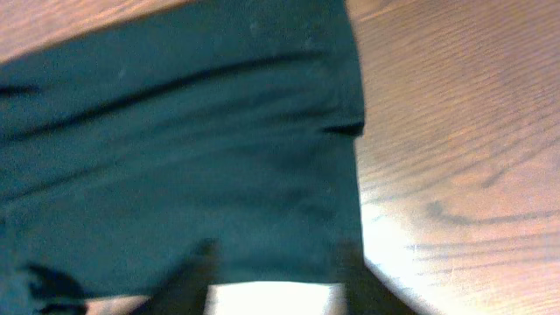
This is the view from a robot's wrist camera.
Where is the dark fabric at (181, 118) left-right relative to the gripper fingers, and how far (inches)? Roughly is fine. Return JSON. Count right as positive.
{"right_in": -4}
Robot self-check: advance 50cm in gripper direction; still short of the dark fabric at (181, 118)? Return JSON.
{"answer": false}
